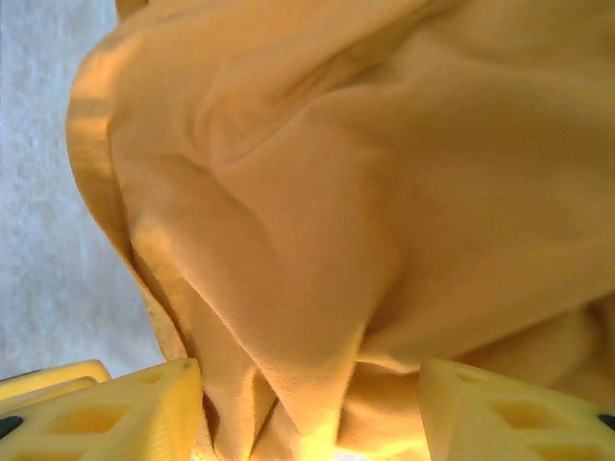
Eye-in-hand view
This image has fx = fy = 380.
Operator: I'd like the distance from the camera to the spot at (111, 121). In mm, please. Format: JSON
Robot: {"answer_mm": 214}
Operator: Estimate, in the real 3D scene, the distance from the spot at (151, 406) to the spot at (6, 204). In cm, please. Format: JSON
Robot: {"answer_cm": 50.4}
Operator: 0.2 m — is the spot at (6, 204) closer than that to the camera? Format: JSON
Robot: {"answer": false}
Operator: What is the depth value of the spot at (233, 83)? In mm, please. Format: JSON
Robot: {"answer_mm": 166}
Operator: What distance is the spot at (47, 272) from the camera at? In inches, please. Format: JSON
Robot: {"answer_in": 14.5}
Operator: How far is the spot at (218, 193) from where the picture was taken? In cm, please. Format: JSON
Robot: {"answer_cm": 16.8}
